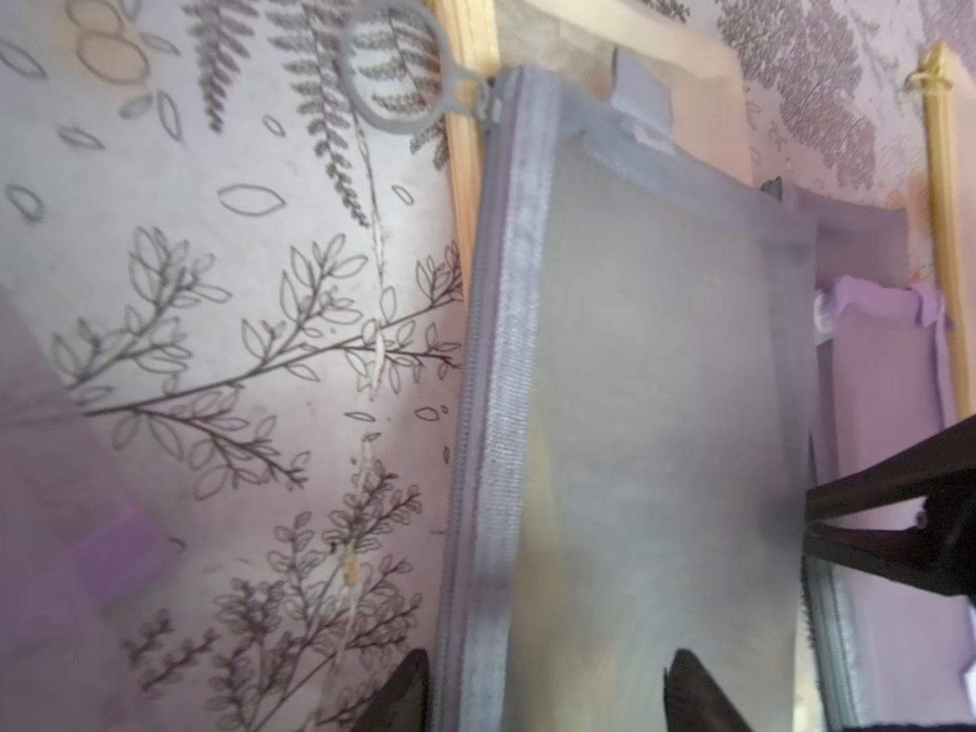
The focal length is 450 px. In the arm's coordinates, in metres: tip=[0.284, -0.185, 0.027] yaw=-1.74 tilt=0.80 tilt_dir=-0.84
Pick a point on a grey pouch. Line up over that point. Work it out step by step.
Grey pouch: pixel (632, 476)
Going straight down, the gripper lands at: (527, 646)
Offset right in the picture ≈ 0.031 m
Offset up in the picture ≈ 0.036 m
Picture right, in the arm's axes = (cos(yaw), sin(yaw)) = (cos(-1.74), sin(-1.74)) = (-0.168, -0.986)
Picture up, in the arm's axes = (-sin(yaw), cos(yaw)) = (0.986, -0.168)
Move = offset right * picture right + offset up * picture up = 0.031 * (-0.168, -0.986) + 0.036 * (0.986, -0.168) = (0.030, -0.037) m
Target = tip + move = (0.284, -0.185) + (0.030, -0.037) = (0.314, -0.222) m
Length of the move = sqrt(0.030^2 + (-0.037)^2) = 0.048 m
Lined up to begin with (within 0.02 m)? 0.048 >= 0.02, so no
